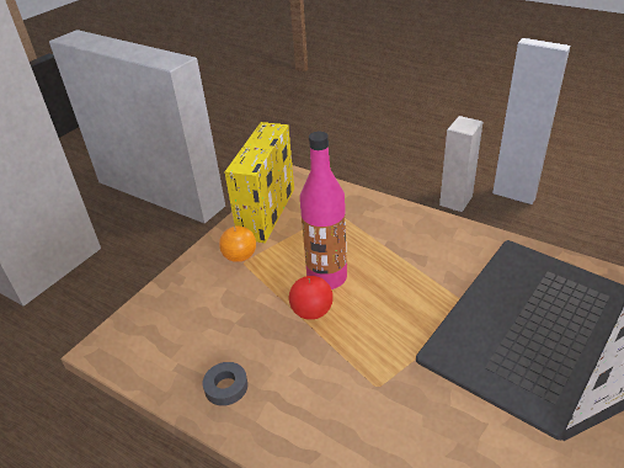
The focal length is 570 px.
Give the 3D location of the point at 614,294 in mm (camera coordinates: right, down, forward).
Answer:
(531, 107, 975)

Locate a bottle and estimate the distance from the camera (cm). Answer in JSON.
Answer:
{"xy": [324, 217], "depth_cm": 93.9}

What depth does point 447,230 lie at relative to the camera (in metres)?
1.154

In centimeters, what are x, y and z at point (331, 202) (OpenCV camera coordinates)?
(3.3, -5.2, 92.8)

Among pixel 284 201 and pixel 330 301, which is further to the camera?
pixel 284 201

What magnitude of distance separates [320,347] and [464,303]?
0.862 ft

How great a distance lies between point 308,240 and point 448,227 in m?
0.338

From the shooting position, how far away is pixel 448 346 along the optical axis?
36.03 inches

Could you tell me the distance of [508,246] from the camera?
3.567 ft

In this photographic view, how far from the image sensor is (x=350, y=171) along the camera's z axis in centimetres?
291.4

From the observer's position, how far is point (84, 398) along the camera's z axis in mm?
1964

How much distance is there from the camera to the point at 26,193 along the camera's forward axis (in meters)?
2.164

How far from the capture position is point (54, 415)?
6.302ft

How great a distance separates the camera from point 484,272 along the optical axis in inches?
40.86

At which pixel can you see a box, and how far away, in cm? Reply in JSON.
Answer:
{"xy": [261, 180], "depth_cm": 108.6}

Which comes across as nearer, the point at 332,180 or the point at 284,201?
the point at 332,180

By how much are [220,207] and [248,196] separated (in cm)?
165.4

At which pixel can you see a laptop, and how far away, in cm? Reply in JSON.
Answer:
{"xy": [572, 334], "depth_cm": 91.5}

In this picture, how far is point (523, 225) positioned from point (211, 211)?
4.667ft
